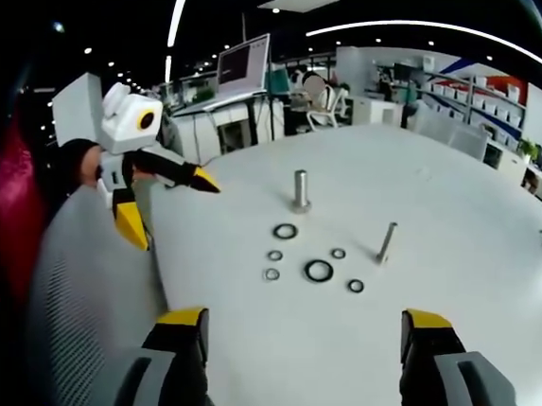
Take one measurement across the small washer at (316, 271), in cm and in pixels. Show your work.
Real size ≈ 3.3 cm
Edge pixels: (305, 271), (333, 271)
Size in the image = 333 - 305 = 28 px
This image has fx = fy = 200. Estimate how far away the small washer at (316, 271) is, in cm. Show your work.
Distance = focal length × real size / size in the image = 200 × 3.3 / 28 = 23.6 cm
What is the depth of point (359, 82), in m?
3.16
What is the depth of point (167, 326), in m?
0.07
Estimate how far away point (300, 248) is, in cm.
25.9
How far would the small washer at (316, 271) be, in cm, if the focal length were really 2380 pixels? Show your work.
Distance = focal length × real size / size in the image = 2380 × 3.3 / 28 = 280.5 cm
